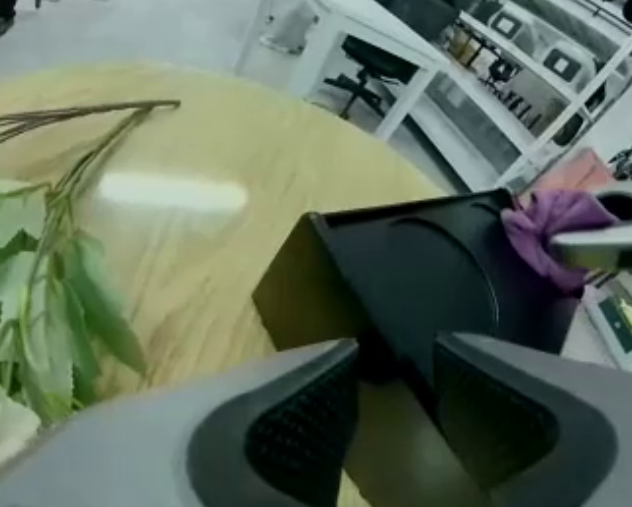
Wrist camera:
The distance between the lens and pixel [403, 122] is 237.2 cm.
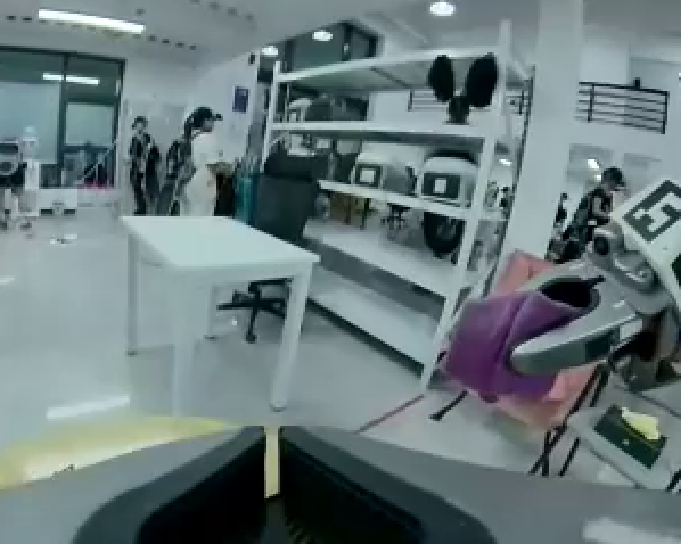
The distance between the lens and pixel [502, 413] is 200.2 cm.
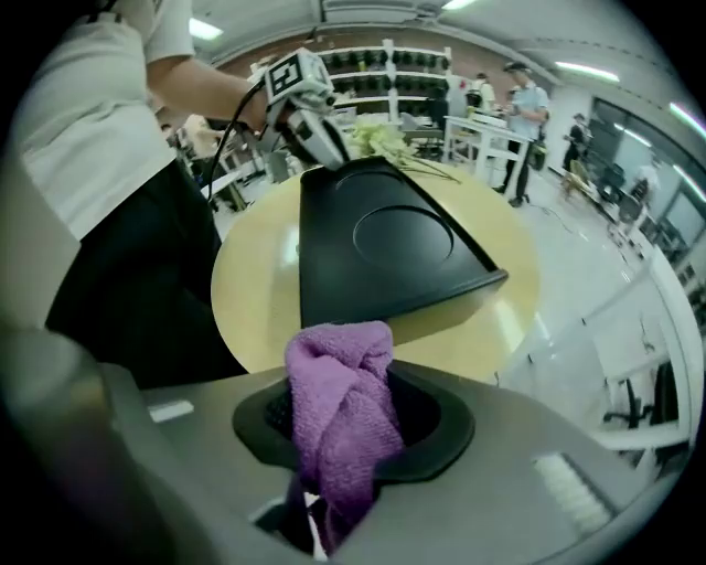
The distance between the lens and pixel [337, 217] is 17.3 cm.
